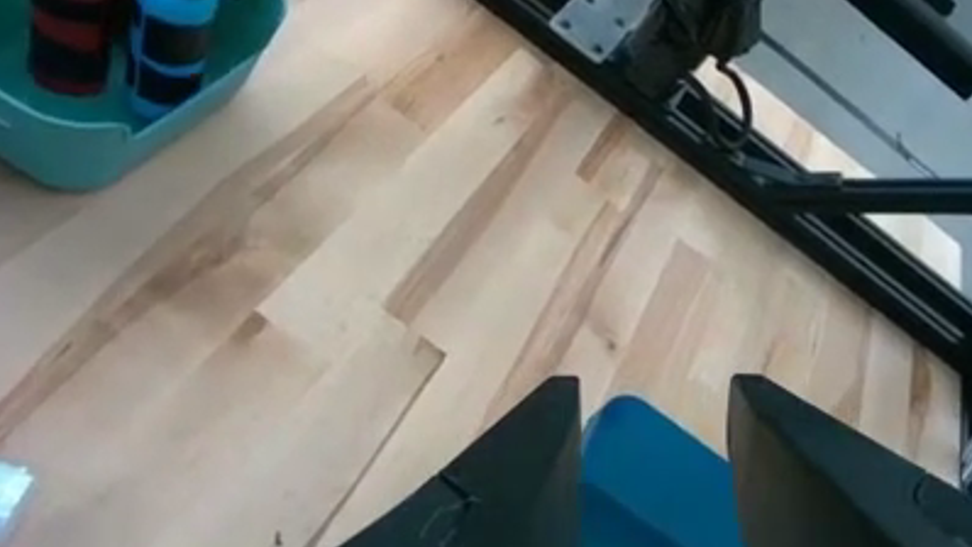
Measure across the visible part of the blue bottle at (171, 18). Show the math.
True span ~ 3.5 cm
Opposite edges: (132, 14), (212, 23)
Span in pixels = sqrt((212 - 132)**2 + (23 - 14)**2) = 81 px
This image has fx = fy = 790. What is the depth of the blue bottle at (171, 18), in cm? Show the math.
Distance from the camera = focal length * true span / span in pixels = 790 * 3.5 / 81 = 34.1 cm
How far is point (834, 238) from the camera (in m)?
0.642
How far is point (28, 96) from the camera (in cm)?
37.3
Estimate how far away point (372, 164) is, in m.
0.463
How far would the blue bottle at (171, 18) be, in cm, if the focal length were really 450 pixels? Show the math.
Distance from the camera = focal length * true span / span in pixels = 450 * 3.5 / 81 = 19.4 cm
